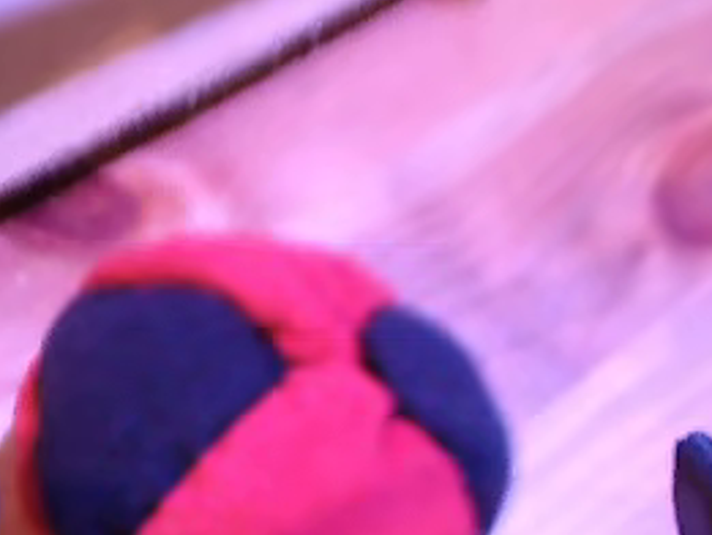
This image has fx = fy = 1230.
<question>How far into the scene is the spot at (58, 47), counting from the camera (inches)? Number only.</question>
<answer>7.5</answer>
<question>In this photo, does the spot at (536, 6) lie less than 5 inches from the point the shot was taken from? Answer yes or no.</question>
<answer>no</answer>
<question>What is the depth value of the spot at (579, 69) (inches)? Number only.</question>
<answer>8.7</answer>
